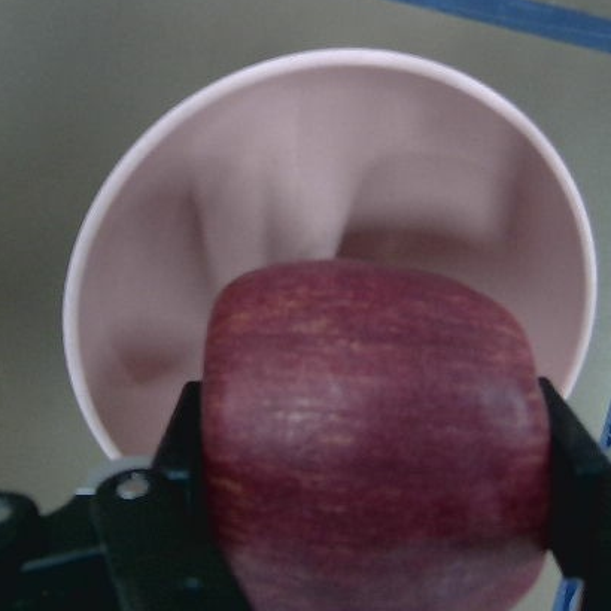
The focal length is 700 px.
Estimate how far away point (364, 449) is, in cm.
12.3
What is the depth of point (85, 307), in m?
0.172
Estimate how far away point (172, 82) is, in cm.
19.6
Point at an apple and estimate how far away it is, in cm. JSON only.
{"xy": [377, 416], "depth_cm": 12.5}
